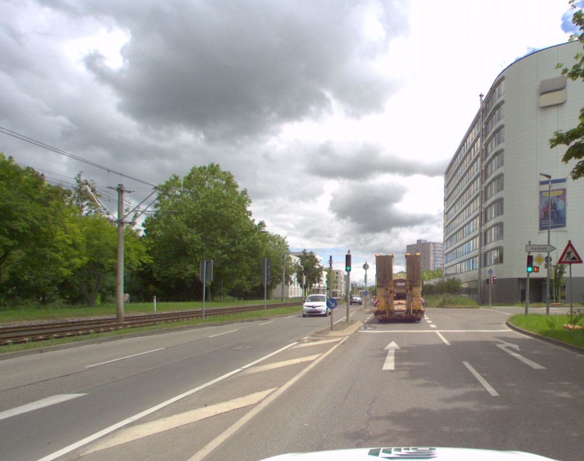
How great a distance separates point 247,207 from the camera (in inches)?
2372

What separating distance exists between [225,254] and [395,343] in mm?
45334

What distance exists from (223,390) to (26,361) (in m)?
6.87

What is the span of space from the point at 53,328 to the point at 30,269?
12.9 metres

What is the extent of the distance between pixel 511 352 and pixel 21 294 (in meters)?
41.4

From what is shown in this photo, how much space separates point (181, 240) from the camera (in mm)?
58418

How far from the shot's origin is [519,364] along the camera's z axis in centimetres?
755

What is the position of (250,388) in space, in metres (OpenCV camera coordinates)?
(-0.63, 2.53, 6.81)

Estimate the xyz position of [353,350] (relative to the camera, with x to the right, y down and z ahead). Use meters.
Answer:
(1.68, 3.21, 11.00)

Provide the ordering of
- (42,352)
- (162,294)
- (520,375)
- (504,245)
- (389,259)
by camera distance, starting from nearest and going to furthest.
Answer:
(520,375), (42,352), (389,259), (504,245), (162,294)

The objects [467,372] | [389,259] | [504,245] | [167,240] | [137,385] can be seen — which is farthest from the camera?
[167,240]

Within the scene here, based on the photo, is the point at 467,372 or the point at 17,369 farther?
the point at 17,369

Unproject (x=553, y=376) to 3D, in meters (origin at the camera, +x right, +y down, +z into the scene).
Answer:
(4.58, 2.49, 6.25)

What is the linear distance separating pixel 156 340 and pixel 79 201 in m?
35.0

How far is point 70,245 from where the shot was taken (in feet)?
113

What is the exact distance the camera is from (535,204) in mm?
46673

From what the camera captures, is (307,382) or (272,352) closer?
(307,382)

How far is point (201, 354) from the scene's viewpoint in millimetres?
11342

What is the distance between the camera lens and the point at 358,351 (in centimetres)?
1052

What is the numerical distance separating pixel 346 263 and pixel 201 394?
13831 millimetres

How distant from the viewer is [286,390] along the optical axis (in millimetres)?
6562

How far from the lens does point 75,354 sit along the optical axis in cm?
1234

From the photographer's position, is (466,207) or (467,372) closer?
(467,372)
